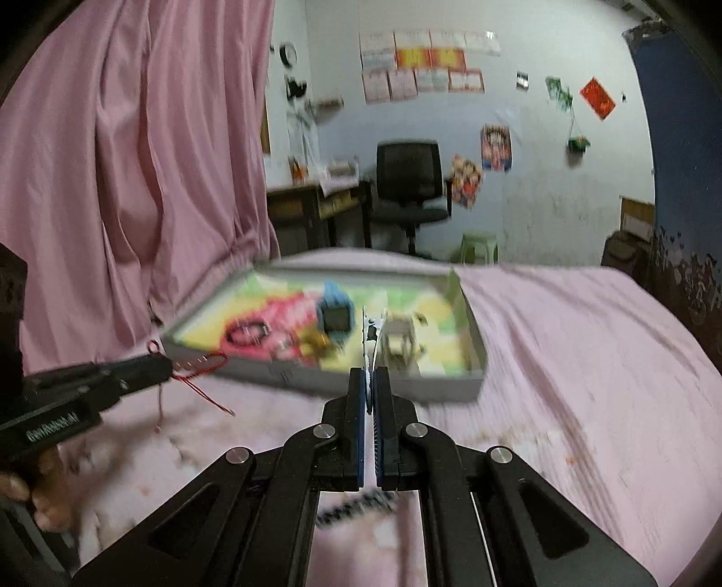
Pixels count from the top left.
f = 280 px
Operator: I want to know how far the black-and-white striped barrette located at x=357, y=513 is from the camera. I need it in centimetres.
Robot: 13.9
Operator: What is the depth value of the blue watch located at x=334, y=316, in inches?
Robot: 11.5
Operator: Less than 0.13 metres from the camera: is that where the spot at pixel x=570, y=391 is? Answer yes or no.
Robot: no
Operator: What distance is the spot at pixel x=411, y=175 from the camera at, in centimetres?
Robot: 173.8
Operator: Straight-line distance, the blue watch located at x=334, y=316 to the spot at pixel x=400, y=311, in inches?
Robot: 4.5
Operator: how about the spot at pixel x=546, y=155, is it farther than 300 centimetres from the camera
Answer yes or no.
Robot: no
